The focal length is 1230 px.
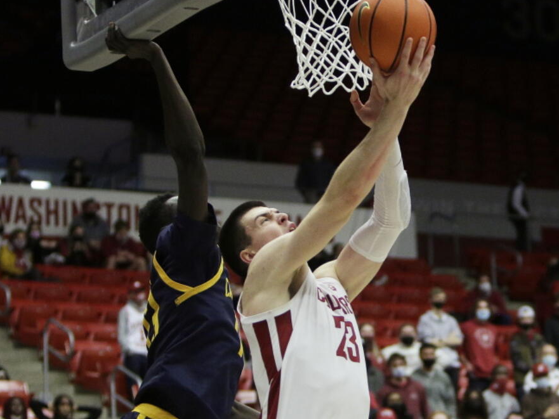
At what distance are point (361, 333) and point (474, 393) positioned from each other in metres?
1.23

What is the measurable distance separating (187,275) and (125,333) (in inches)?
303

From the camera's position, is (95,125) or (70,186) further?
(95,125)

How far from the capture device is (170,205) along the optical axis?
3922mm

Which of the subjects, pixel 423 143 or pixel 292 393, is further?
pixel 423 143

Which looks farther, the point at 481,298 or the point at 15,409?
the point at 481,298

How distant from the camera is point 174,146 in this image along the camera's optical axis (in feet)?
11.8

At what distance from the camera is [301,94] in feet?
69.4

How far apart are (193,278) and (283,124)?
1669 centimetres

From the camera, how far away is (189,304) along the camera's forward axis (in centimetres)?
367

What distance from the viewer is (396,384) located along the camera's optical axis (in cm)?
1103

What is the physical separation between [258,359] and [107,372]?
7.90 m

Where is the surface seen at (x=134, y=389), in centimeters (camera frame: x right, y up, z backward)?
(-126, -157, -1067)

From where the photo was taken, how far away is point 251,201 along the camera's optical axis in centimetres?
405

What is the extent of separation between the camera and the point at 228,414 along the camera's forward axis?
402 cm

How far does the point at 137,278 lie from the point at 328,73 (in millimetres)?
9426

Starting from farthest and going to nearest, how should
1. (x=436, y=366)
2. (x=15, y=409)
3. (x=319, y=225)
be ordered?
(x=436, y=366) > (x=15, y=409) > (x=319, y=225)

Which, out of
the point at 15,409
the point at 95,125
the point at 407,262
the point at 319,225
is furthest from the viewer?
the point at 95,125

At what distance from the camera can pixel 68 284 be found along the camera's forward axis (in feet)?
43.9

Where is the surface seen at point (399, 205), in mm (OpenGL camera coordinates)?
(380, 12, -3899)

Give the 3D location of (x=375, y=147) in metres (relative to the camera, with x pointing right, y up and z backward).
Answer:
(0.27, 0.18, -3.46)

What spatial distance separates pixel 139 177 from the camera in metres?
17.7

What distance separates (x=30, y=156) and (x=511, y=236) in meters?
7.87
